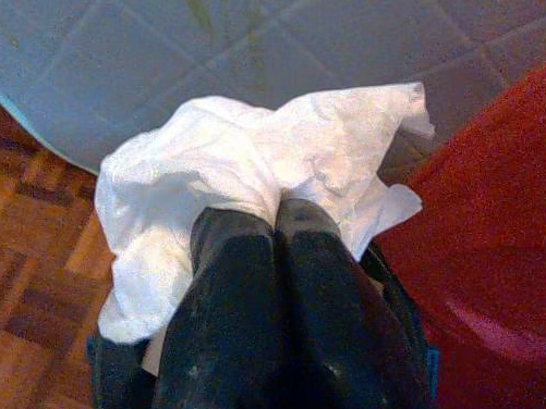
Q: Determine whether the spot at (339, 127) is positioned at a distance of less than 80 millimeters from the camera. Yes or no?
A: no
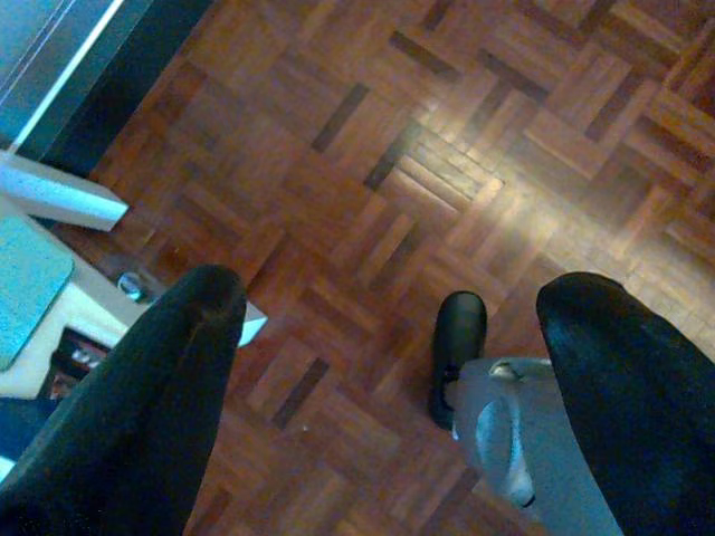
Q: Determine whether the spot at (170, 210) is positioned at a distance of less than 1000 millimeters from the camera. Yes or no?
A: yes
